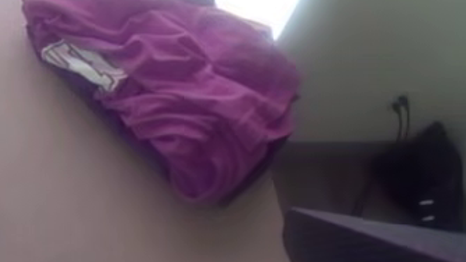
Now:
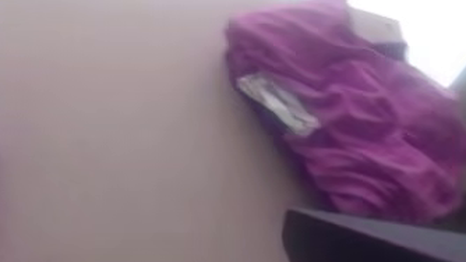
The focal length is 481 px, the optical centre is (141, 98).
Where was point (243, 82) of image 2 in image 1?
[46, 52]
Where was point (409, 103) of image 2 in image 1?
[217, 40]
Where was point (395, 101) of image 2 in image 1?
[201, 39]
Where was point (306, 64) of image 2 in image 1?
[104, 22]
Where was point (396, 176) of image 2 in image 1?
[212, 107]
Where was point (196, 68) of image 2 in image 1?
[0, 51]
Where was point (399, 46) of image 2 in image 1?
out of view
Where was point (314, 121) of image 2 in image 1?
[120, 73]
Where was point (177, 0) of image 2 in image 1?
out of view
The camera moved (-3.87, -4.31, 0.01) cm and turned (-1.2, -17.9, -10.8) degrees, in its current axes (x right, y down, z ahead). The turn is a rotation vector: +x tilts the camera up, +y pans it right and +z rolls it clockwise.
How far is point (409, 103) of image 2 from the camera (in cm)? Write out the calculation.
In image 1: (217, 40)
Lens distortion: too large to triangulate
Depth by eye ≈ 40.9 cm
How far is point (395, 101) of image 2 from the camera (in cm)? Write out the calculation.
In image 1: (201, 39)
Lens distortion: too large to triangulate
Depth by eye ≈ 41.3 cm
